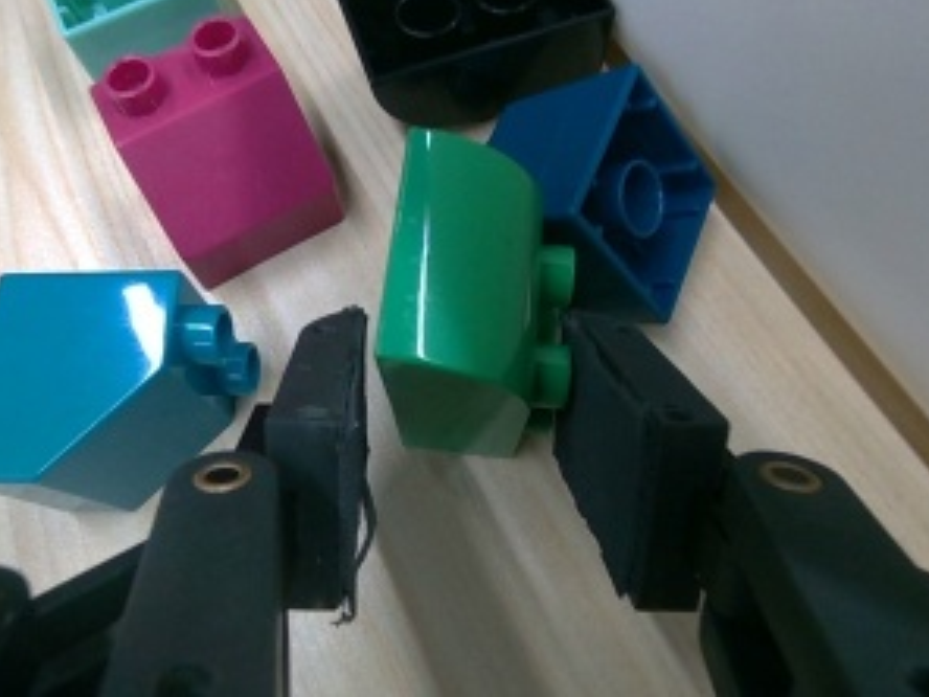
Is the green block near x=475, y=293's pixel column index in the image lower than the shiny blue block near x=114, y=368's? Answer: no
With x growing to the right, is centre_x minus the magenta block near x=199, y=108's x less than zero? Answer: no
In this photo, which edge of the shiny blue block near x=114, y=368 faces toward the green block near x=475, y=293: left or right? Answer: right
If the magenta block near x=199, y=108 were nudged away from the picture's centre line, which way would it travel, left or right? Answer: left
